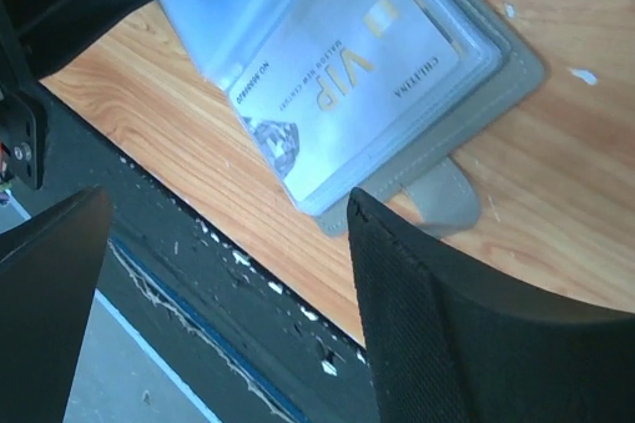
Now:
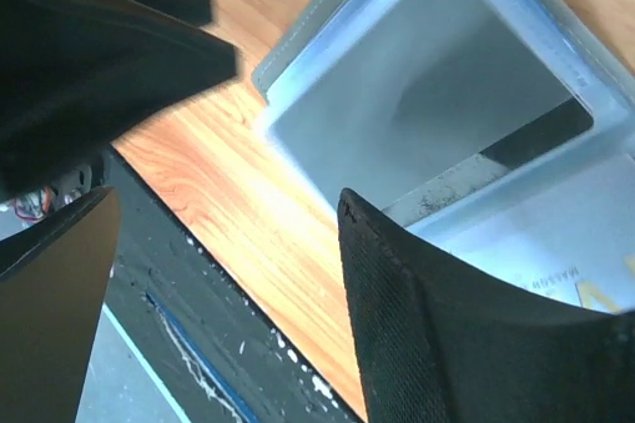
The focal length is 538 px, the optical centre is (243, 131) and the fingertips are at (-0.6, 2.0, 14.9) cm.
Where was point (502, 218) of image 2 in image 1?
[289, 16]
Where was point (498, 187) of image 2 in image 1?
out of view
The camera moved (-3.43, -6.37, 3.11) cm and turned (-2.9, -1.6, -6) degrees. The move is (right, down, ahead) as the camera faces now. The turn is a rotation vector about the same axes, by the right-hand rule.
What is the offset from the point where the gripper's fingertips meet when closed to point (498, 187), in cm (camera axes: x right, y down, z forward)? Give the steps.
In image 1: out of view, so can't triangulate
Estimated depth ≈ 14.6 cm
Right of the camera = (x − centre x) × depth / focal length = (498 − 243) × 14.6 / 538 = 6.9 cm
Down from the camera = (y − centre y) × depth / focal length = (187 − 131) × 14.6 / 538 = 1.5 cm
From the fingertips = (right, down, depth) − fingertips = (6.9, 1.5, 14.6) − (-0.6, 2.0, 14.9) = (7.5, -0.5, -0.3) cm
Is that point where the fingertips would close? no
